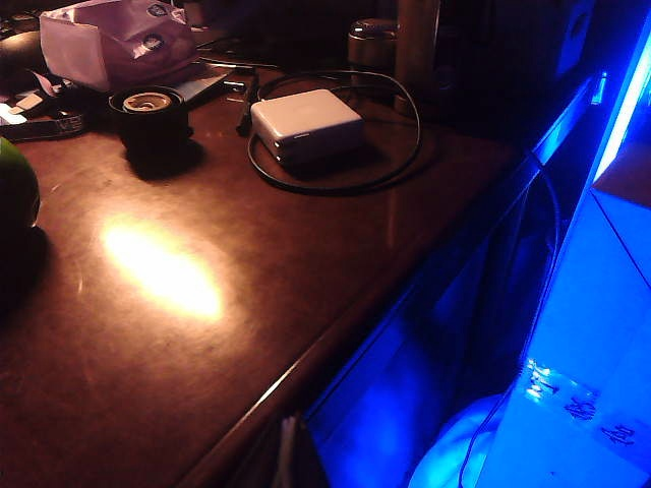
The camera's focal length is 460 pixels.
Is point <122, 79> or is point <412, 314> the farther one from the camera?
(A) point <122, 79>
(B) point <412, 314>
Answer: A
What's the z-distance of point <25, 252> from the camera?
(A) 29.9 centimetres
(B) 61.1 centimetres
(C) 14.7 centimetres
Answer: A
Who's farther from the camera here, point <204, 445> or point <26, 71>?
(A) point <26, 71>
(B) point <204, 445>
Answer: A
